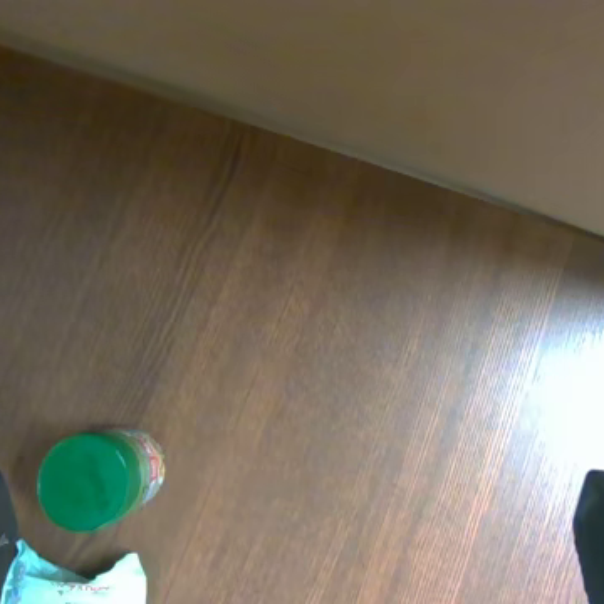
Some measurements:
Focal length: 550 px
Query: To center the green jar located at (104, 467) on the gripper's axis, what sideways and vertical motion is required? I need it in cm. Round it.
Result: In the end effector's frame, pointing the fingers straight at the green jar located at (104, 467) calls for a shift of 13 centimeters to the left and 19 centimeters down.
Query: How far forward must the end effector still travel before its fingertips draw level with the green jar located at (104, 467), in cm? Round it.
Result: Moving straight along its axis, the tool tip reaches the level of the green jar located at (104, 467) after 22 centimeters.
